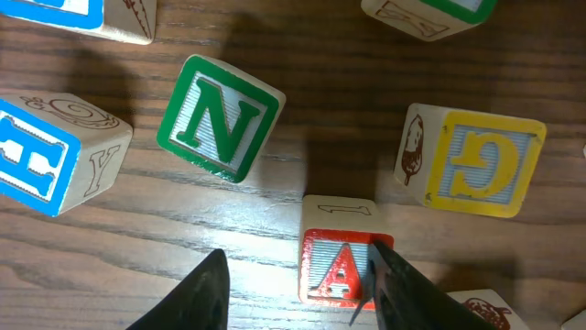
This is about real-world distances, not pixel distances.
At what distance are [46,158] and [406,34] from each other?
0.127m

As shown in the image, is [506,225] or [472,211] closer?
[472,211]

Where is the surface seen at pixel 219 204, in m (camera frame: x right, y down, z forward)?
(-0.030, 0.018, 0.127)

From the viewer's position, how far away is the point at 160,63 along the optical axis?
11.3 cm

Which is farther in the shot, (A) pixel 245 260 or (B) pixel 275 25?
(A) pixel 245 260

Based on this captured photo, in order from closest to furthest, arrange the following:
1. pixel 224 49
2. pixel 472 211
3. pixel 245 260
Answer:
pixel 472 211
pixel 224 49
pixel 245 260

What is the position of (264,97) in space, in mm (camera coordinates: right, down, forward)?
(-7, -19, 85)

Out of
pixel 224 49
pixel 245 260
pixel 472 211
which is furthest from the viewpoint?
pixel 245 260

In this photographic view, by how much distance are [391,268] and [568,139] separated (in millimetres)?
97

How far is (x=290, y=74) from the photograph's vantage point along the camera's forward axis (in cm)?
11.2

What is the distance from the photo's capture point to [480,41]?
0.350ft

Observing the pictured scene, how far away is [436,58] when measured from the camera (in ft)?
0.356

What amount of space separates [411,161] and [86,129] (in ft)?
0.359

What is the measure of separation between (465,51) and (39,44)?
160 millimetres

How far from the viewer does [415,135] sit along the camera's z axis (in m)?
0.103

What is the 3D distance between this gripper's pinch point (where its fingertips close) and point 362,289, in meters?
0.025

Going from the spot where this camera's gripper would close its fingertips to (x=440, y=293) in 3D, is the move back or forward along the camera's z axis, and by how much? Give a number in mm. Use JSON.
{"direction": "back", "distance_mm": 32}

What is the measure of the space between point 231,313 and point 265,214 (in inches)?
2.13

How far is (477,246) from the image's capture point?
0.127 m

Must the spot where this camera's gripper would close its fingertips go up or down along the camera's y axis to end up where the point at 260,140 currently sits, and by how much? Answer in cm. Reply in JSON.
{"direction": "up", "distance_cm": 4.2}

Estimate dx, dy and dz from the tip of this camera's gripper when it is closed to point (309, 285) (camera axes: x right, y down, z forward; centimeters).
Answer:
(0.6, 0.5, 0.1)

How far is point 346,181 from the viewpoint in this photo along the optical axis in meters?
0.122

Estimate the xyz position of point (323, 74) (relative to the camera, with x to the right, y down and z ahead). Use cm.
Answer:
(1.3, -3.3, 11.2)

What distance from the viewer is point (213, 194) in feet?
0.412

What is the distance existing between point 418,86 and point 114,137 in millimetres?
114

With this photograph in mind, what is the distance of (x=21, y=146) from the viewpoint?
0.300ft

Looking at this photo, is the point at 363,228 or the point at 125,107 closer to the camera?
the point at 363,228
